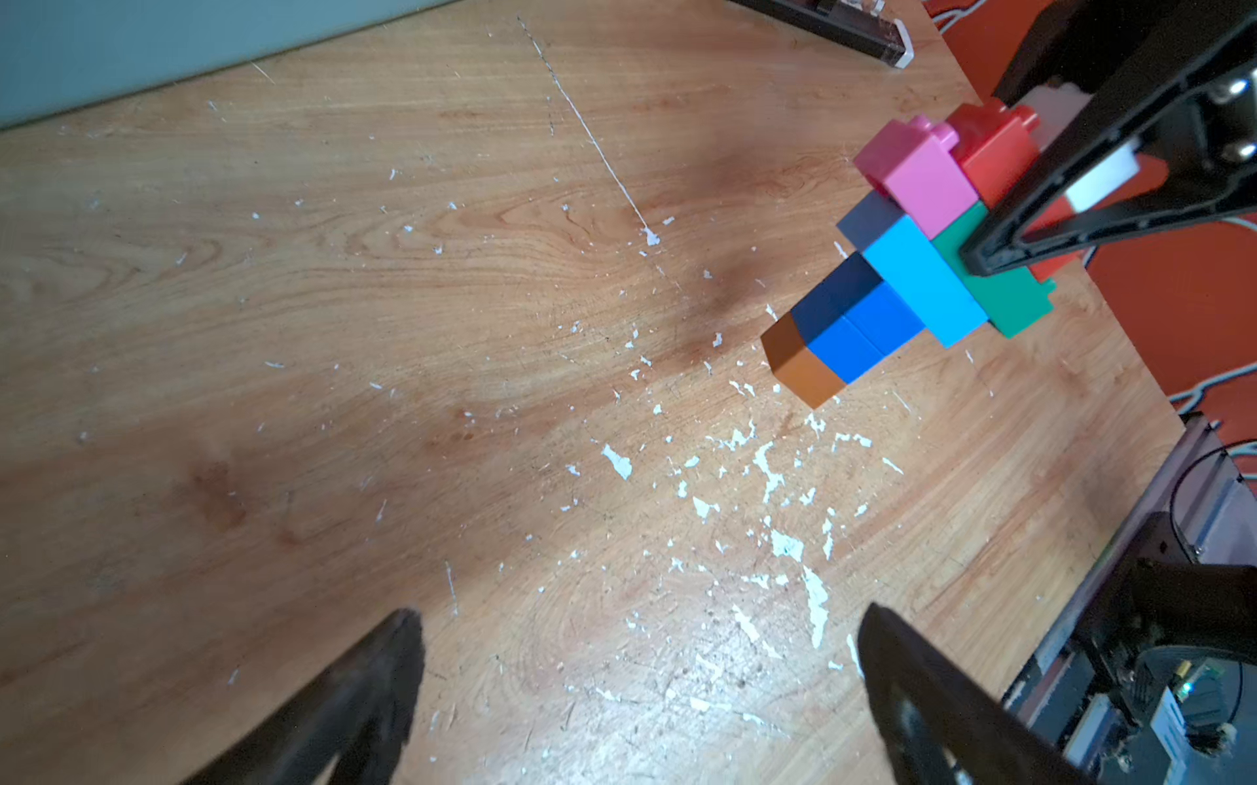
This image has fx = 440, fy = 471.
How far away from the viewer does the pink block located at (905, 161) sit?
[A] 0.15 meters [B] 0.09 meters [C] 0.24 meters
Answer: [A]
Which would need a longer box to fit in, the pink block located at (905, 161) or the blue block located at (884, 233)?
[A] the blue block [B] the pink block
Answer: [A]
